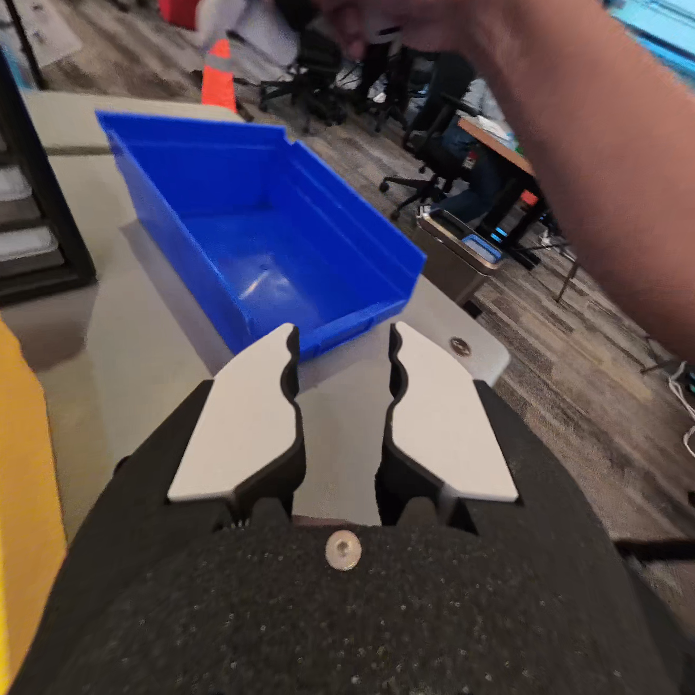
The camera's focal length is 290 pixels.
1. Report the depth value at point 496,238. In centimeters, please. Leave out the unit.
241.8
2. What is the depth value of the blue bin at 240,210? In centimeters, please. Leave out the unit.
42.5
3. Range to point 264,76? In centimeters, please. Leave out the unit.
294.1
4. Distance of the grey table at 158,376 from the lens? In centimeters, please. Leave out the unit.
25.4
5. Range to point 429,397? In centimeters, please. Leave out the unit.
8.5
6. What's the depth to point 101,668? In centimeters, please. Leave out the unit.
3.8
